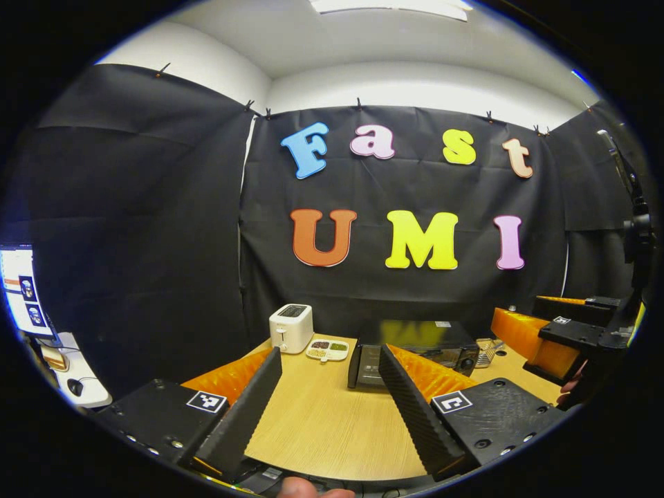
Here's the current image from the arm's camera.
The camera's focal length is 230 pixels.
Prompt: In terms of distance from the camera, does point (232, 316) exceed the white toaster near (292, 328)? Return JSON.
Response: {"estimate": true}

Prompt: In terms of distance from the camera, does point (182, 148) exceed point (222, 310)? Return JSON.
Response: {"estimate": false}

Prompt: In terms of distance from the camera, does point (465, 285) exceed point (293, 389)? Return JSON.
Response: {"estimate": true}

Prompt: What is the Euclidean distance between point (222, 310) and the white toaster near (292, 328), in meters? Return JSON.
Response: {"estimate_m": 0.484}

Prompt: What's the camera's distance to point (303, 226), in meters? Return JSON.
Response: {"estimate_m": 1.038}

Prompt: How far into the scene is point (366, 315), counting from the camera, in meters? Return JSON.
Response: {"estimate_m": 0.970}

